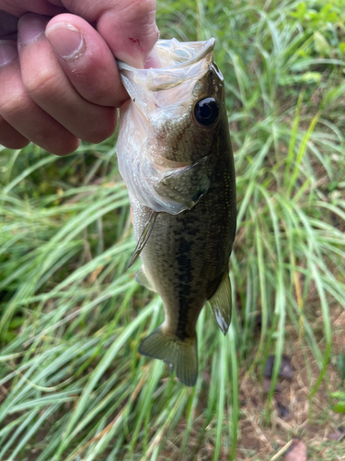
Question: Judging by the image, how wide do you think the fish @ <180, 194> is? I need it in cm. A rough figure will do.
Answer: 4 centimeters

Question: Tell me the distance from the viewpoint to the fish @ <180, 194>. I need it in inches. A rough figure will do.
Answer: 6 inches

